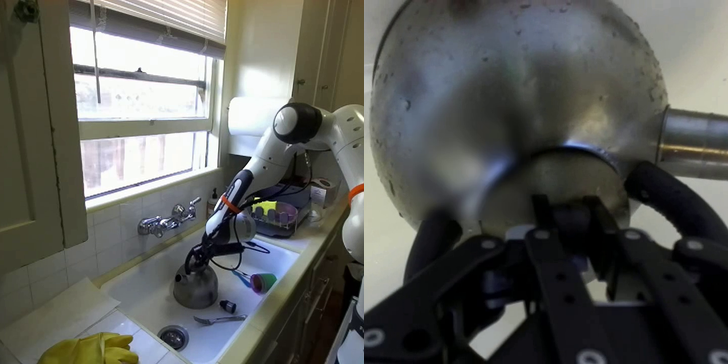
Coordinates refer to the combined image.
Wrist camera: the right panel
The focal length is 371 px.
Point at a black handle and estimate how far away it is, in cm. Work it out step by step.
Location: (680, 207)
Edge pixels: (674, 227), (698, 195)
Apparent size = √((698 - 674)² + (227 - 195)²) = 40 px
True size ≈ 1.6 cm
Depth = focal length · true size / apparent size = 371 · 1.6 / 40 = 14.8 cm
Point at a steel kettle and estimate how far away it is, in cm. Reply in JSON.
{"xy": [518, 91], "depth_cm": 14.7}
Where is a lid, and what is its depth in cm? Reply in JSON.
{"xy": [559, 174], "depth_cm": 15.0}
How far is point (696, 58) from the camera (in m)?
0.300
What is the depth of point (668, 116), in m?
0.167
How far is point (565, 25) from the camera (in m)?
0.147
